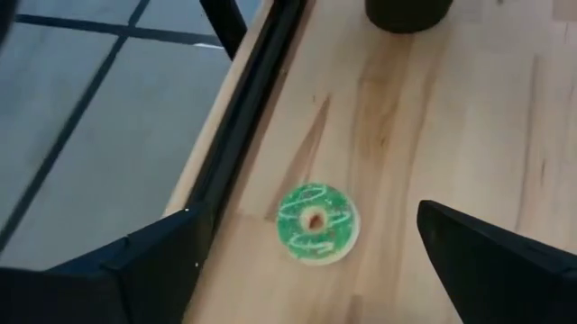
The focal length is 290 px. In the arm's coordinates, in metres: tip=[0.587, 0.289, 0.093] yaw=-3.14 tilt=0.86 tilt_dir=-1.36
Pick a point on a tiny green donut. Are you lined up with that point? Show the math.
Tiny green donut: at (316, 223)
Going straight down, the gripper lands at: (333, 244)
Offset right in the picture ≈ -0.008 m
Offset up in the picture ≈ 0.011 m
Picture right, in the arm's axes = (cos(yaw), sin(yaw)) = (cos(-3.14), sin(-3.14)) = (-1.000, -0.002)
Picture up, in the arm's axes = (-sin(yaw), cos(yaw)) = (0.002, -1.000)
Move = offset right × picture right + offset up × picture up = -0.008 × (-1.000, -0.002) + 0.011 × (0.002, -1.000) = (0.008, -0.011) m
New position = tip + move = (0.587, 0.289) + (0.008, -0.011) = (0.595, 0.278) m
Length of the move = √(0.008² + (-0.011)²) = 0.014 m
Lined up (within 0.02 m)? 0.014 < 0.02, so yes
